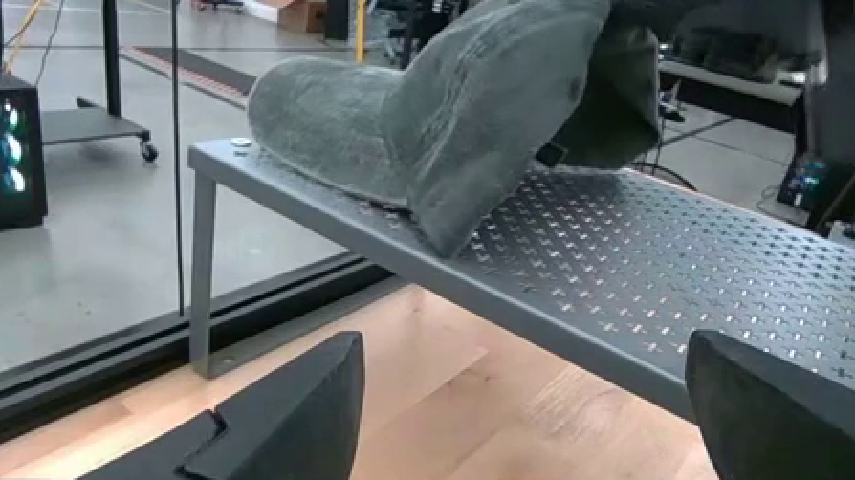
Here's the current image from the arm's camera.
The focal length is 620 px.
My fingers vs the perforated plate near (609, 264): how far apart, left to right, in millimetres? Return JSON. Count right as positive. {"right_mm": 52}
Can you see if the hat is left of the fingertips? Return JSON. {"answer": false}
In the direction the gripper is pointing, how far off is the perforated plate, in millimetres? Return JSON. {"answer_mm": 151}
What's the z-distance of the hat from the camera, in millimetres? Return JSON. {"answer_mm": 247}
